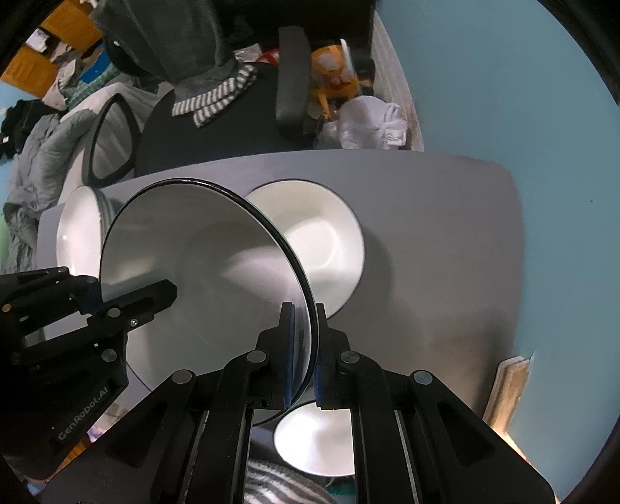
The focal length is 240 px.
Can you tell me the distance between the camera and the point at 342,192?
19.8cm

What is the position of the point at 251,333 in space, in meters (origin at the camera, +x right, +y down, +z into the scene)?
(-0.026, 0.046, 0.128)

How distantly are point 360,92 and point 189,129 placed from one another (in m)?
0.513

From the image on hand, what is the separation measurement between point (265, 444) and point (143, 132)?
2.374 feet

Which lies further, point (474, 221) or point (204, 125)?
point (204, 125)

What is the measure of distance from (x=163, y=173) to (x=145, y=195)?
7.09 inches

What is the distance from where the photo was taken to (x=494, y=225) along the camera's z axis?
0.172 meters

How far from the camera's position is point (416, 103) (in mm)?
432

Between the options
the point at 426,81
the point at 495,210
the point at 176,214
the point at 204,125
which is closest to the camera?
the point at 176,214

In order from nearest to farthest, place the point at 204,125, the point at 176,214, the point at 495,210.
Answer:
the point at 176,214 < the point at 495,210 < the point at 204,125

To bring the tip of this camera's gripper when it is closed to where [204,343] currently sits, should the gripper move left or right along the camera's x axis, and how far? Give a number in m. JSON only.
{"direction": "left", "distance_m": 0.057}

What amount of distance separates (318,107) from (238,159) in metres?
0.549

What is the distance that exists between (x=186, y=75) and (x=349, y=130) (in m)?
0.444

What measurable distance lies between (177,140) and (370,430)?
60.8cm

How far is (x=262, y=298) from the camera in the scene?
0.416 ft

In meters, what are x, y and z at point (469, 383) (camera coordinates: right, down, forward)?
(0.173, 0.132, 0.168)

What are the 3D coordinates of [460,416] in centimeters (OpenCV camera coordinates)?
(4.7, 4.8, 4.5)

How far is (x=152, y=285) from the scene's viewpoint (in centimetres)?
11.4

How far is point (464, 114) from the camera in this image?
0.253m

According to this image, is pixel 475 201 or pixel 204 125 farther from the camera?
pixel 204 125

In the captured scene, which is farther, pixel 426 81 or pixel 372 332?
pixel 426 81

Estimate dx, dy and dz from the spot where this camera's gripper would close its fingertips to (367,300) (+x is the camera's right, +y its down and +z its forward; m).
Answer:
(0.057, 0.003, 0.063)

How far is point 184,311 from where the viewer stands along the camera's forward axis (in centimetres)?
13.0

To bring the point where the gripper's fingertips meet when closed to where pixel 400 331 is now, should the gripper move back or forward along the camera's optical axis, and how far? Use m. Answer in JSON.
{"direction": "forward", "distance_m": 0.057}

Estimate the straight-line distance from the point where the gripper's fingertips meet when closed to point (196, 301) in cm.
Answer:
6.2

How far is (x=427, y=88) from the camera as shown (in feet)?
1.150

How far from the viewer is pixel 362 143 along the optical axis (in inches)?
21.16
